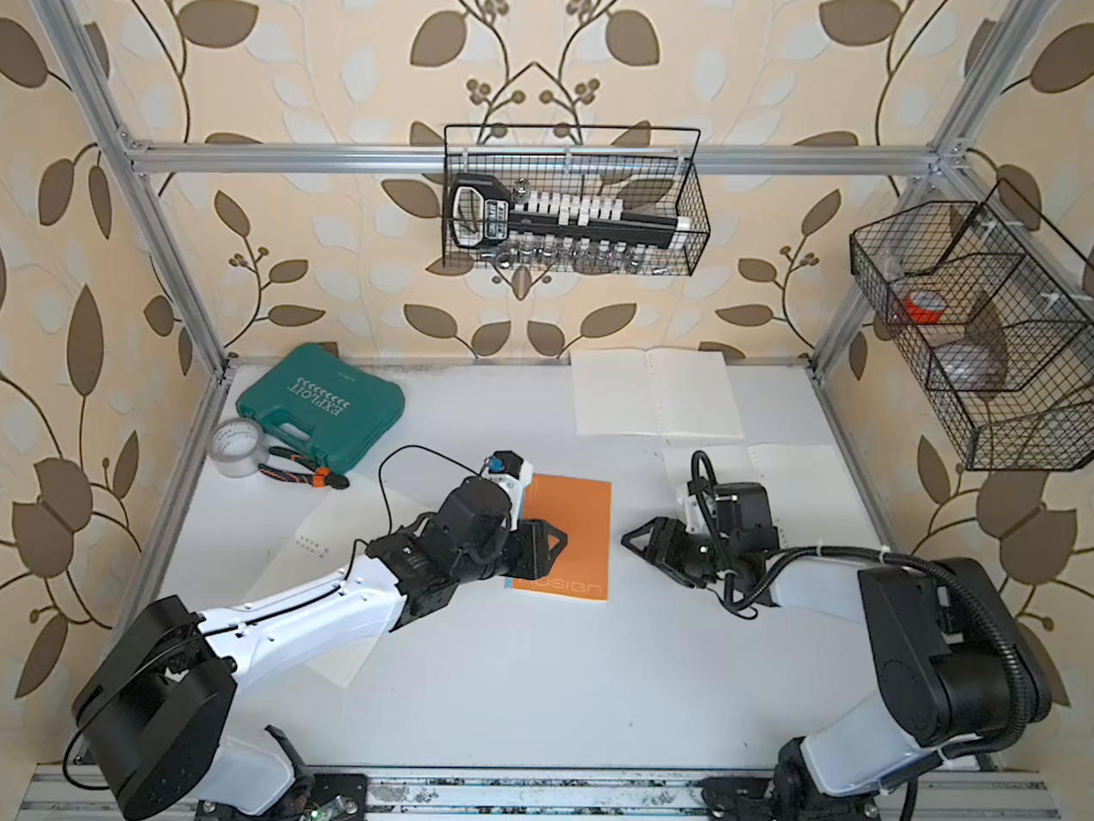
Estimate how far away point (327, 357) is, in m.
1.185
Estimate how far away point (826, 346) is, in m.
1.211
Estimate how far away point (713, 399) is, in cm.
117.5
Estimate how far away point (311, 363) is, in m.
1.194
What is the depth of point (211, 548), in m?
0.984
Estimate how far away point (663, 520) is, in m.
0.880
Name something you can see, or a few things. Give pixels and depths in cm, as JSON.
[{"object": "orange black pliers", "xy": [319, 477], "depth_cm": 105.3}, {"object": "green plastic tool case", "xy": [310, 402], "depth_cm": 110.6}, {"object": "clear tape roll", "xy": [239, 446], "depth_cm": 110.3}]
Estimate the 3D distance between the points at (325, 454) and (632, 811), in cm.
66.5
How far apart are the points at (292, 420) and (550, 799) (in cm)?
70.7
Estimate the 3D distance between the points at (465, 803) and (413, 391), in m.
0.683
